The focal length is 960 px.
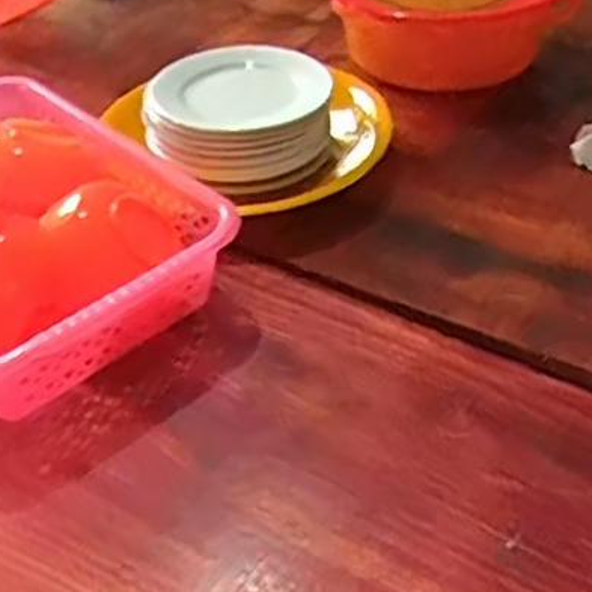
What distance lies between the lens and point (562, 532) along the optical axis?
526 mm

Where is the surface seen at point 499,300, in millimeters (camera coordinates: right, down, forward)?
(140, 3, 656)

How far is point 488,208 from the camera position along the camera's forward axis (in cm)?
74.4

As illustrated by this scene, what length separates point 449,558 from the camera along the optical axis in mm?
516

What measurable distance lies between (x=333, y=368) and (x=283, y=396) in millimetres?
40

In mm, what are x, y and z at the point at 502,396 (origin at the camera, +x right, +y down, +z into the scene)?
(131, 64, 605)

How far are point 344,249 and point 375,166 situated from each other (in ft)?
0.304

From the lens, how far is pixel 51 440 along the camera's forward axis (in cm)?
59.6

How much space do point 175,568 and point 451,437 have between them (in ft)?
0.596

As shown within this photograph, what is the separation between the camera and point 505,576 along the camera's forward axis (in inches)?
19.92

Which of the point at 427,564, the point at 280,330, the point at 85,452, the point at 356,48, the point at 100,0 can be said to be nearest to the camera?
the point at 427,564

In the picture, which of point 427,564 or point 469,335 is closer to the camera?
point 427,564

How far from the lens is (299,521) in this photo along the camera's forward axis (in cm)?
53.7

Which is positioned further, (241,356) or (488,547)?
(241,356)

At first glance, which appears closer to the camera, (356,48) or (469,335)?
(469,335)

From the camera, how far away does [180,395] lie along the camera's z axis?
618mm

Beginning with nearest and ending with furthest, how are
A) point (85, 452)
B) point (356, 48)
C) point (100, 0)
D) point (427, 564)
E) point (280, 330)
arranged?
point (427, 564) < point (85, 452) < point (280, 330) < point (356, 48) < point (100, 0)

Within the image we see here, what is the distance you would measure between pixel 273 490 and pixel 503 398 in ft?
0.524

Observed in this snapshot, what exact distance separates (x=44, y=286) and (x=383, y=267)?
239 millimetres

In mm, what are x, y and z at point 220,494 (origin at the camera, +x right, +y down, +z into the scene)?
(-43, 115, 558)

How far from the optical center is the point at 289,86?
759mm

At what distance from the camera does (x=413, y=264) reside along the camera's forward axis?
0.688 m

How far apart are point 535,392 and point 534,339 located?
4.1 centimetres
